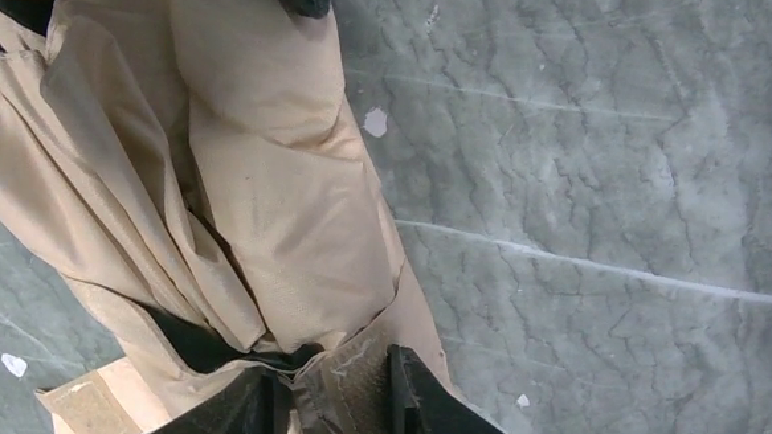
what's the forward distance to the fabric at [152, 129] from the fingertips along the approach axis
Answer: The fabric at [152, 129] is 1.4 cm ahead.
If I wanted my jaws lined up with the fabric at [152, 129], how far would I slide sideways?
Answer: It's 3.7 cm left.
